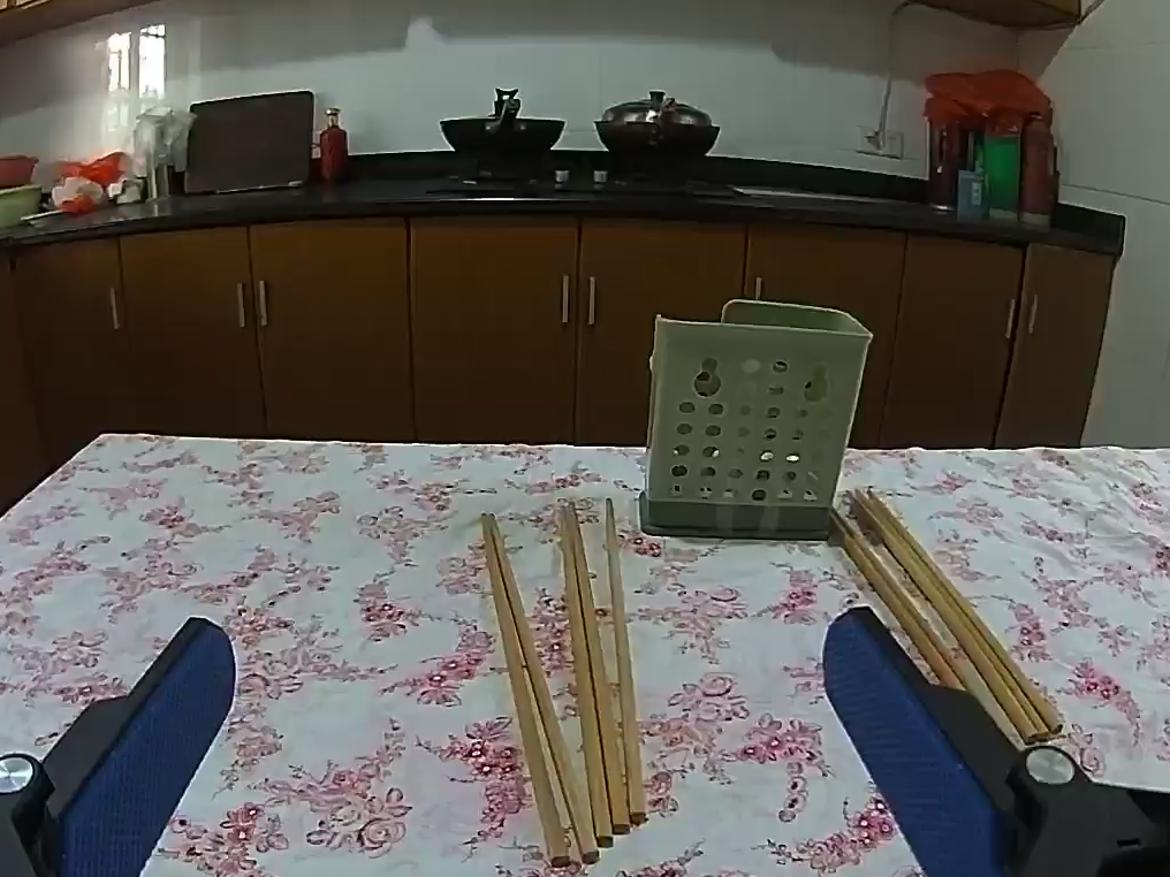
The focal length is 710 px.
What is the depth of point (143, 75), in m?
1.90
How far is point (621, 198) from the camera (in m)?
1.50
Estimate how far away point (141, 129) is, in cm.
183.3
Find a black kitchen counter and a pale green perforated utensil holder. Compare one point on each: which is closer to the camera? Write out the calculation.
Black kitchen counter: at (648, 193), depth ≈ 154.6 cm
Pale green perforated utensil holder: at (752, 424), depth ≈ 41.9 cm
Compare the depths: 41.9 < 154.6
Answer: pale green perforated utensil holder
